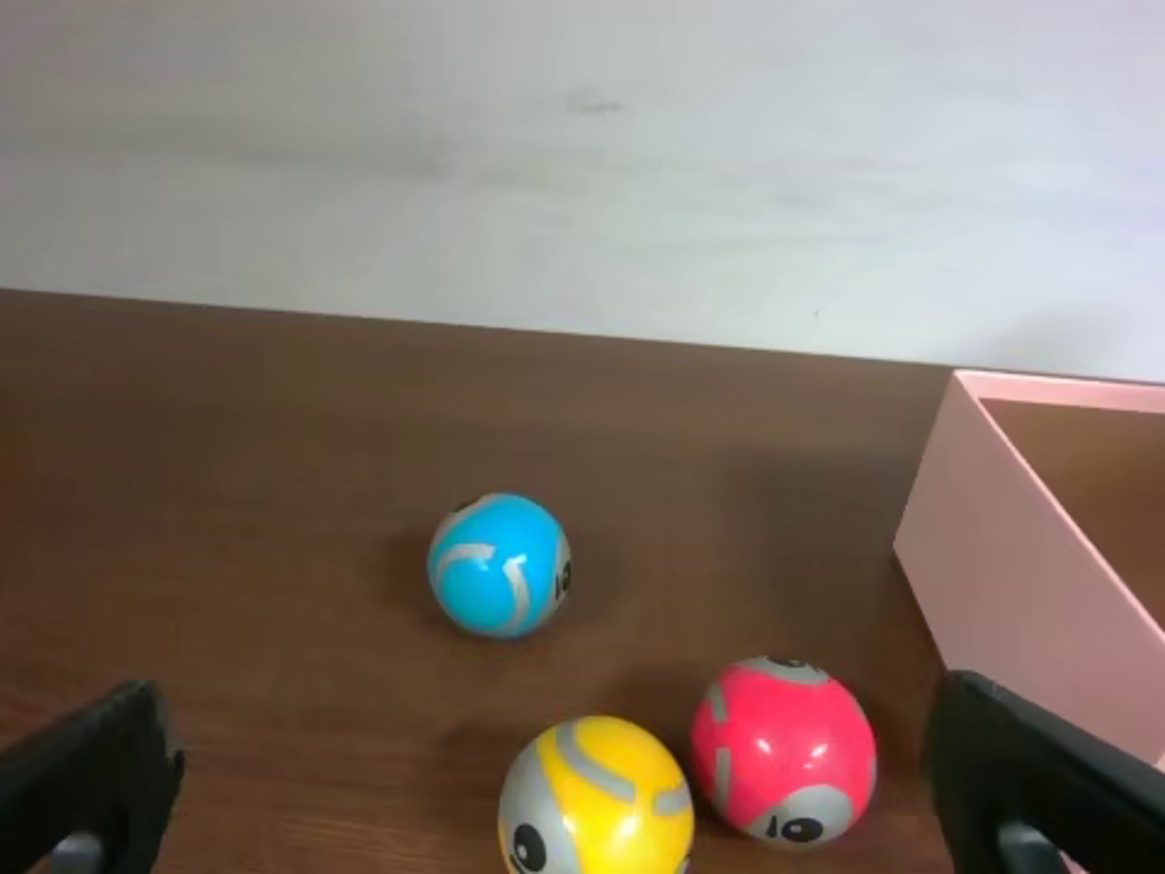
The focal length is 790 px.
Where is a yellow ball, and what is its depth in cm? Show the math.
Pixel: (595, 816)
Opposite edges: (503, 795), (688, 795)
Span in the image = 688 − 503 = 185 px
Physical span ≈ 5.5 cm
Distance from the camera = focal length × physical span ÷ span in the image = 790 × 5.5 ÷ 185 = 23.5 cm
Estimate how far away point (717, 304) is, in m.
0.619
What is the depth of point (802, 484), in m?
0.464
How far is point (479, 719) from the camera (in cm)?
30.7
